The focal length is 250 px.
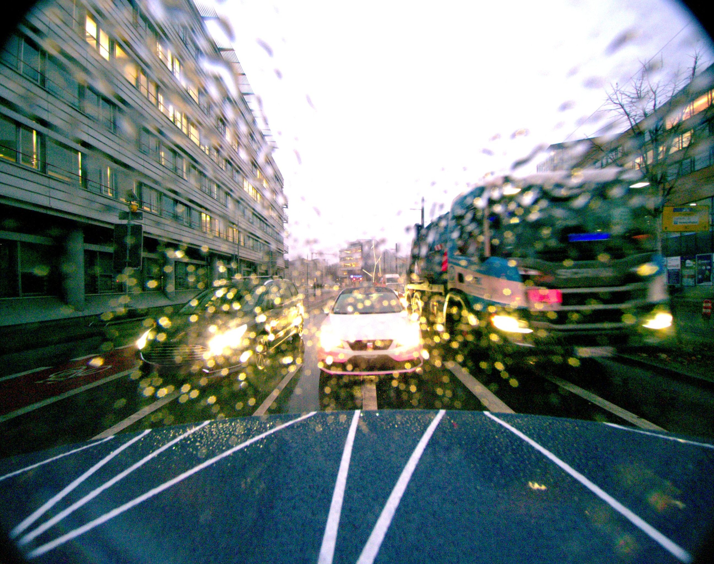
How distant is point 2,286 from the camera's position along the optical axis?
9.29 metres

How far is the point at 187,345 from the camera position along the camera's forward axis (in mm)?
3692

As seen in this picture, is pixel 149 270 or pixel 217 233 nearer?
pixel 149 270

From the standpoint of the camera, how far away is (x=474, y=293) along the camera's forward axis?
13.4 ft

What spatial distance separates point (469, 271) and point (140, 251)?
516 inches

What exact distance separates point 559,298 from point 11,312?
643 inches

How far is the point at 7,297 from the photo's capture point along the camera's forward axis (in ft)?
30.8

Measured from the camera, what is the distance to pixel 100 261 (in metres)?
13.0

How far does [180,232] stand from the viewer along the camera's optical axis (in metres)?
17.2

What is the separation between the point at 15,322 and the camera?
29.2 feet

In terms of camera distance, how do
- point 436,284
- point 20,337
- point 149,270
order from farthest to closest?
point 149,270 → point 20,337 → point 436,284

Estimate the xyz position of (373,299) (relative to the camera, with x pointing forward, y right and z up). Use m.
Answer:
(5.47, 0.32, -0.32)

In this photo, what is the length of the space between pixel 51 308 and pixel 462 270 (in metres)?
15.6

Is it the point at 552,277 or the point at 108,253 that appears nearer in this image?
the point at 552,277

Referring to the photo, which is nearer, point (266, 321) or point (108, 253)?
point (266, 321)

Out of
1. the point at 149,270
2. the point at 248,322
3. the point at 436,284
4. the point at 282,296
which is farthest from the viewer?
the point at 149,270

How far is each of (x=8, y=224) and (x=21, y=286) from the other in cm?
233

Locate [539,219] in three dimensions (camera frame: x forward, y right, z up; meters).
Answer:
(5.19, 3.75, 1.34)

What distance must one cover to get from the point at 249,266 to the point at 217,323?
31.5m

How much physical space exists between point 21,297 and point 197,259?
11.9 meters

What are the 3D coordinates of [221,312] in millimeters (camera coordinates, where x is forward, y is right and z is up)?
(6127, -3337, -686)

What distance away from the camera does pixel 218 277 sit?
23202mm

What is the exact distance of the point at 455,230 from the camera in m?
4.14
